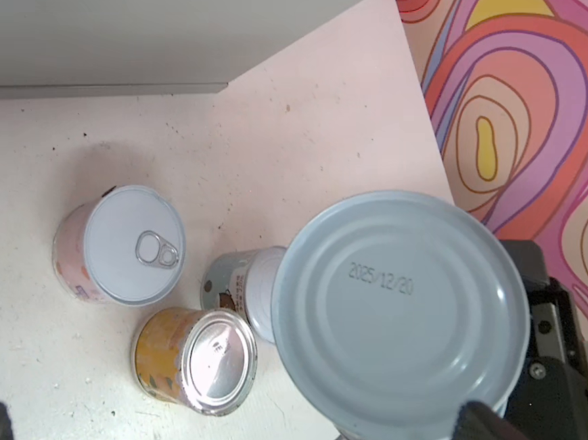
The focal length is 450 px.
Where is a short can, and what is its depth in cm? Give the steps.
Pixel: (196, 350)
Endpoints: (131, 357), (256, 364)
Apparent size = sqrt((256 - 131)**2 + (364 - 357)**2) = 125 px
Real size ~ 9.2 cm
Distance = focal length * real size / apparent size = 450 * 9.2 / 125 = 33.1 cm
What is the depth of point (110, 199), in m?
0.298
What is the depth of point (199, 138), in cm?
42.9
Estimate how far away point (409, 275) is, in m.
0.151
